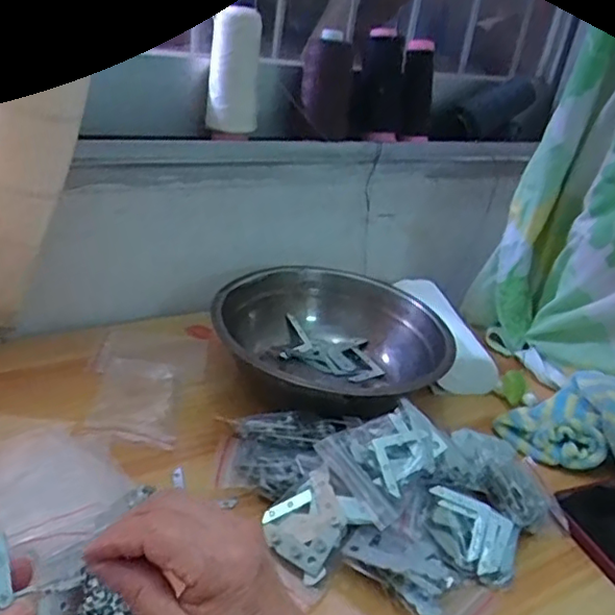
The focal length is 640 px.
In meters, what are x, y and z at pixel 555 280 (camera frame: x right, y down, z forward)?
(0.251, -0.027, 0.652)

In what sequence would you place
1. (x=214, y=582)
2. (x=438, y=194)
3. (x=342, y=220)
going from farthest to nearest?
(x=438, y=194), (x=342, y=220), (x=214, y=582)

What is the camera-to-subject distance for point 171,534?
284 mm

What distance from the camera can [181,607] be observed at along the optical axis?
0.287 meters

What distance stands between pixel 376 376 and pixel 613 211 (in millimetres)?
263

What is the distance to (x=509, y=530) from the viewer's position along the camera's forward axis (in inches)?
17.37

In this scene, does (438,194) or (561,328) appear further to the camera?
(438,194)

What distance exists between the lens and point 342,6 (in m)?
0.980

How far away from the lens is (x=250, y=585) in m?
0.282

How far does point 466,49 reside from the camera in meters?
1.079

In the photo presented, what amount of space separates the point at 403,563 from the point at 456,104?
1.984 ft

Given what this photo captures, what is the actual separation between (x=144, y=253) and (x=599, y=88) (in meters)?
0.457

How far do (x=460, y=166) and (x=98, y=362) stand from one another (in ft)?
1.601

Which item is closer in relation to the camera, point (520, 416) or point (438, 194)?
point (520, 416)

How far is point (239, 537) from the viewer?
29.3 centimetres

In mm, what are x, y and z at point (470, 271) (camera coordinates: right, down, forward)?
(211, -47, 833)

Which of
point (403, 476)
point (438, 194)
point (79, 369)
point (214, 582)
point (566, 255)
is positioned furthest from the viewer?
point (438, 194)

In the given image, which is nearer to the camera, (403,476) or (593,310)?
(403,476)

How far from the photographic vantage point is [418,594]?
1.291 ft

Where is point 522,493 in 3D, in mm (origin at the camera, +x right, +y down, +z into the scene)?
(153, 133, 459)

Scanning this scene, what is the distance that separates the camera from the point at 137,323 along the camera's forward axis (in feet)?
2.194

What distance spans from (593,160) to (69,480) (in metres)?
0.521

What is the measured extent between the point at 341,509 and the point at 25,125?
1.181 ft
